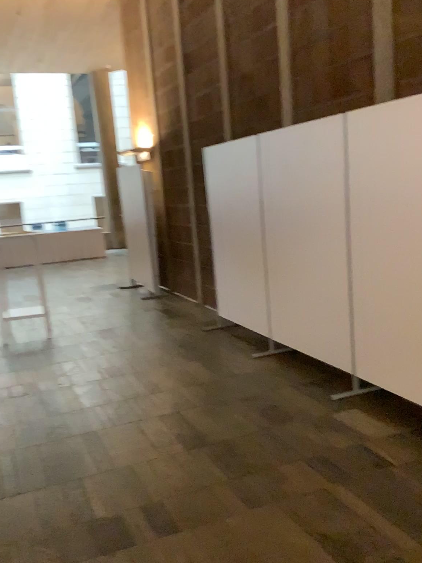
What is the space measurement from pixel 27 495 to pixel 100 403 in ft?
4.18

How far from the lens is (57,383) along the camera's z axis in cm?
481

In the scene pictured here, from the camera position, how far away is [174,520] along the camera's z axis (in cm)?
272

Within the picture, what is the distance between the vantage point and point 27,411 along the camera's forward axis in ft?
14.0

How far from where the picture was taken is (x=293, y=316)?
4775mm

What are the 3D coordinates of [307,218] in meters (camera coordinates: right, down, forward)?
(0.72, -0.47, 4.34)

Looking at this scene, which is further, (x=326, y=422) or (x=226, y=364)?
(x=226, y=364)

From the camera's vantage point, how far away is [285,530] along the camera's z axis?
255 centimetres

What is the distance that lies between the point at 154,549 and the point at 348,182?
99.1 inches

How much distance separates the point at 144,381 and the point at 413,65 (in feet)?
9.86

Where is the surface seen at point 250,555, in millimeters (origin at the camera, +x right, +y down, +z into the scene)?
(164, 1143, 2404)

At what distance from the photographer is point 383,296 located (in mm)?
3643

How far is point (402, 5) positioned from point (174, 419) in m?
2.96

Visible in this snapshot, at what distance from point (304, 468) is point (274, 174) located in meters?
2.46

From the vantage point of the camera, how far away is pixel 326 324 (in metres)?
4.33

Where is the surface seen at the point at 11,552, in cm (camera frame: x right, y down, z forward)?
(-89, 121, 257)

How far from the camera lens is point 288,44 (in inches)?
185

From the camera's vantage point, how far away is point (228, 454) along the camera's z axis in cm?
333

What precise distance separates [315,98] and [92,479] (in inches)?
124
